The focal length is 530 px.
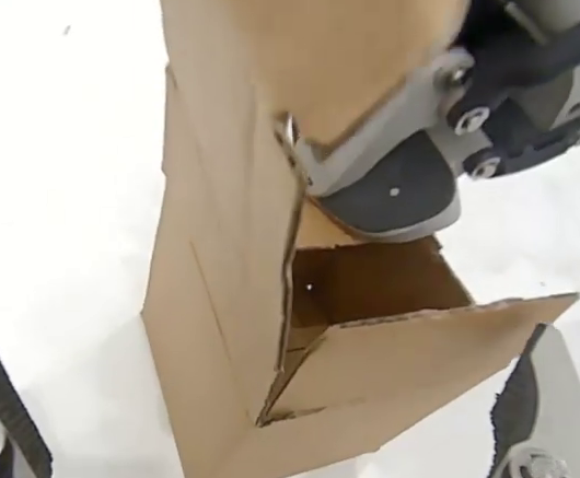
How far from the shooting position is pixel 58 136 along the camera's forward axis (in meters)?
0.26

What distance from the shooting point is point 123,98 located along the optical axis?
28.6cm

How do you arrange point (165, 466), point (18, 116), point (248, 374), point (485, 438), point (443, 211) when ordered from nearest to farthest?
1. point (248, 374)
2. point (443, 211)
3. point (165, 466)
4. point (485, 438)
5. point (18, 116)

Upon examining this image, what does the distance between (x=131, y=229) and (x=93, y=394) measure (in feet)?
0.26

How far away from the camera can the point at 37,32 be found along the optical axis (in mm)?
299

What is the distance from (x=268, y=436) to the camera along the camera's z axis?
4.84 inches

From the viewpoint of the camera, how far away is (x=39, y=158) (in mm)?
244

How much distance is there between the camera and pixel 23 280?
0.20 m

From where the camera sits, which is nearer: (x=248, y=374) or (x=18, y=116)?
(x=248, y=374)

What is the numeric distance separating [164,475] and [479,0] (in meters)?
0.17

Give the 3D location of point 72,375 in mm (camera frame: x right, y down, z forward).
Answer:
(-81, 50, 185)

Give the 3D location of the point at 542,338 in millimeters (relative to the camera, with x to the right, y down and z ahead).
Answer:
(56, 22, 116)

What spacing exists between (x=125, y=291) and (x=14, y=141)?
9.6 cm

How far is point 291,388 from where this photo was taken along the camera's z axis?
4.03 inches

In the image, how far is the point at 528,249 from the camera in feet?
1.05

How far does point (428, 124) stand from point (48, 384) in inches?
6.03

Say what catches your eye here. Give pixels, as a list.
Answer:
- carton [233,265]

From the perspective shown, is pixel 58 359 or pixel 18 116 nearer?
pixel 58 359
